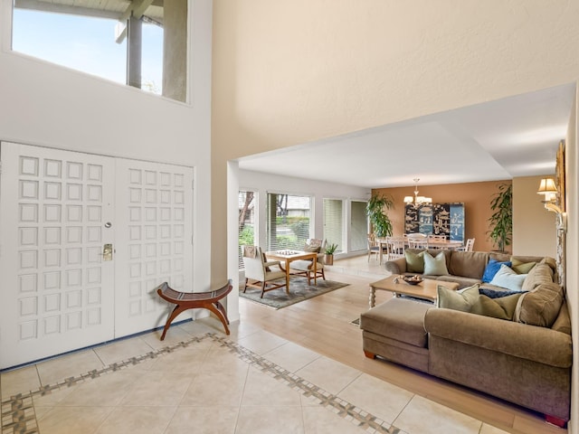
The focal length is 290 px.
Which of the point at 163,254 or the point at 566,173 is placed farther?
the point at 163,254

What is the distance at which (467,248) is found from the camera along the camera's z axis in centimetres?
688

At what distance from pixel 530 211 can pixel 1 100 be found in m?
7.79

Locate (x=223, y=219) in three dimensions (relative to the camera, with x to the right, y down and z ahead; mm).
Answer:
(-893, 30, 3904)

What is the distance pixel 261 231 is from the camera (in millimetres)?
6785

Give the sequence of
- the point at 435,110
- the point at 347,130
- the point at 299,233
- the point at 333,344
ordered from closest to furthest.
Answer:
the point at 435,110
the point at 347,130
the point at 333,344
the point at 299,233

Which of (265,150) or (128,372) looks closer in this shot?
(128,372)

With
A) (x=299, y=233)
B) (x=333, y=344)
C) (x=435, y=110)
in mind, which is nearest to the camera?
(x=435, y=110)

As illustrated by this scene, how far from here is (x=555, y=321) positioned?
7.16 feet

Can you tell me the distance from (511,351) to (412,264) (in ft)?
11.9

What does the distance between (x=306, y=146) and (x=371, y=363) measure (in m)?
2.25

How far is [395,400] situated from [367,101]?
94.0 inches

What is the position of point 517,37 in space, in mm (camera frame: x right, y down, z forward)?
(1394, -1100, 1781)

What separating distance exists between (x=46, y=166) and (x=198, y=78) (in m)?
2.08

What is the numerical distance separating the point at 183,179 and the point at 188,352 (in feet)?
6.64

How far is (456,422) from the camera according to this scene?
6.53 feet

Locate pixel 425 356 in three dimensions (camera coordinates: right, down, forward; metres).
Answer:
(1.19, 1.22, 2.54)

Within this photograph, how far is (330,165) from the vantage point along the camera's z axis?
611 centimetres

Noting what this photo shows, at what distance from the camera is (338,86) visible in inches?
104

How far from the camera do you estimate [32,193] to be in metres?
2.69

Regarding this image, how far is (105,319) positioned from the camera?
3.12 meters

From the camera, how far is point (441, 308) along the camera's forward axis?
252 cm

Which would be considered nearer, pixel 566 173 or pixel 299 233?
pixel 566 173
